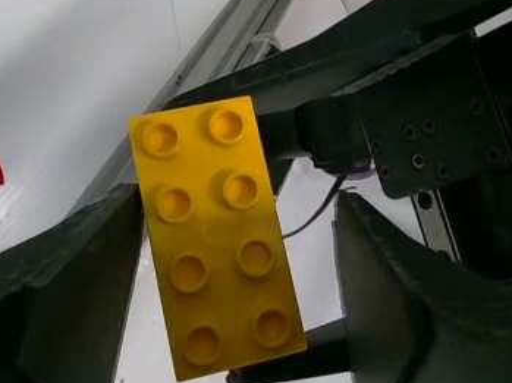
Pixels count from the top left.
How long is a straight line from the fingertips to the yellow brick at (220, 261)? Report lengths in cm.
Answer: 1.9
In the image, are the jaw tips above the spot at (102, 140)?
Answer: no
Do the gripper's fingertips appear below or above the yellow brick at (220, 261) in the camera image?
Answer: above
